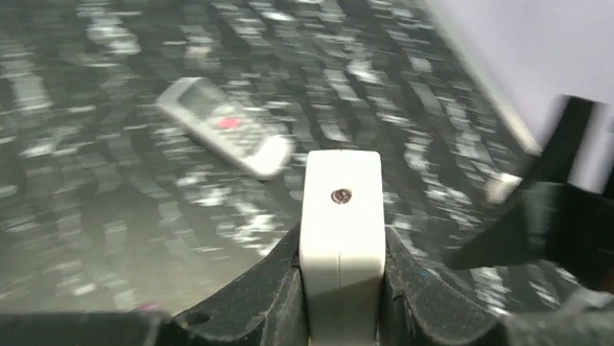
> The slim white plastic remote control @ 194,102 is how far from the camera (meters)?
About 0.472 m
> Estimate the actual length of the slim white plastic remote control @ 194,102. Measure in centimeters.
About 14.9 cm
